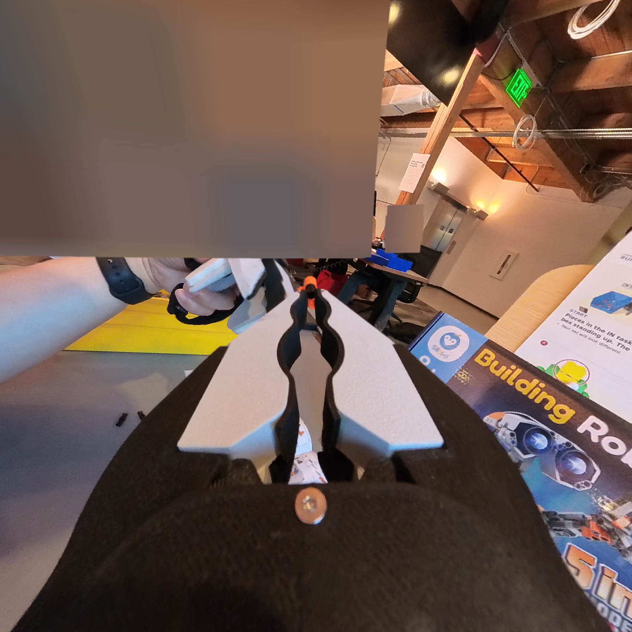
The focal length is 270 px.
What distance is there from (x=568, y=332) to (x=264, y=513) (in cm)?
41.2

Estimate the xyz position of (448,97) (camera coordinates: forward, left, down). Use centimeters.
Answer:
(293.7, -142.1, -233.5)

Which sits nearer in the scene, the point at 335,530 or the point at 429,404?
the point at 335,530

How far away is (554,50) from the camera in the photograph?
3.19m

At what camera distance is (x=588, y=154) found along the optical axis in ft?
14.81

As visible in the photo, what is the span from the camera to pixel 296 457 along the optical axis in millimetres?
338

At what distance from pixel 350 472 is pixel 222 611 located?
34.7cm

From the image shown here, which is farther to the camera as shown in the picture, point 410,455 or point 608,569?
point 608,569

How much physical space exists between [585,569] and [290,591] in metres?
0.29

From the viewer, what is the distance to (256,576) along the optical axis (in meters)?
0.04

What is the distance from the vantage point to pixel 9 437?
25.2cm

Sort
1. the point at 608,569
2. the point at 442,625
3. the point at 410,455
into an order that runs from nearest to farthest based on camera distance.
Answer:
the point at 442,625
the point at 410,455
the point at 608,569

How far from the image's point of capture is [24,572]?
0.19 m

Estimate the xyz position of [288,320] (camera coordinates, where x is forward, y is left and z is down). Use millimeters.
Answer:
(109, 11, 2)

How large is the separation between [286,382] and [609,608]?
296mm

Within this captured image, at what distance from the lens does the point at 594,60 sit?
308.0 centimetres

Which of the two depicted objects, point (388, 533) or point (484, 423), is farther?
point (484, 423)

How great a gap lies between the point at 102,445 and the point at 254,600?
32.8 centimetres

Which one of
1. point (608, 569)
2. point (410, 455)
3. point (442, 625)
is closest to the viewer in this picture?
point (442, 625)

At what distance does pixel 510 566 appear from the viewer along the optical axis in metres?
0.04

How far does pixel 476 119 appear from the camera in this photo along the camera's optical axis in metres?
4.87

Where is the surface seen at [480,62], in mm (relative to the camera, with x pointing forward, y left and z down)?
(2908, -1735, -2689)

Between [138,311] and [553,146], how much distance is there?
5861 millimetres
